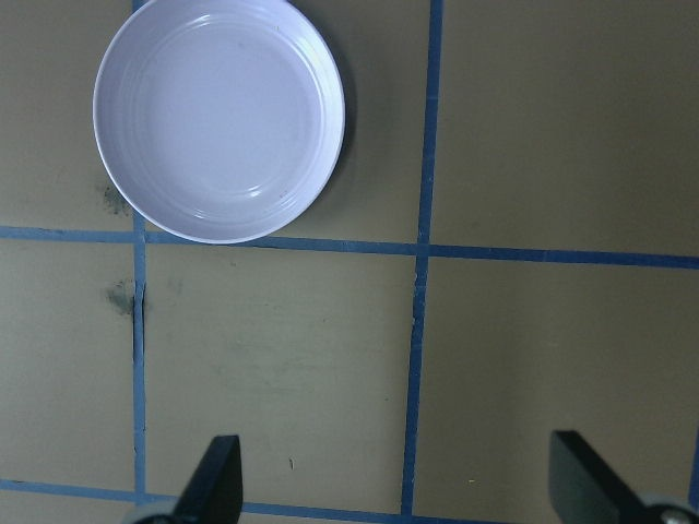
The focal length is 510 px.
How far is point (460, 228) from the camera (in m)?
0.411
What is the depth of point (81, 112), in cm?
42.3
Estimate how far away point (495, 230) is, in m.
0.409
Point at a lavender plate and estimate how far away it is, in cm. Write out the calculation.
Position in the image: (218, 114)
Edge pixels: (93, 122), (344, 122)
Span in pixels = 344 - 93 = 251 px
Actual span ~ 19.9 cm
Depth = focal length * actual span / span in pixels = 510 * 19.9 / 251 = 40.4 cm
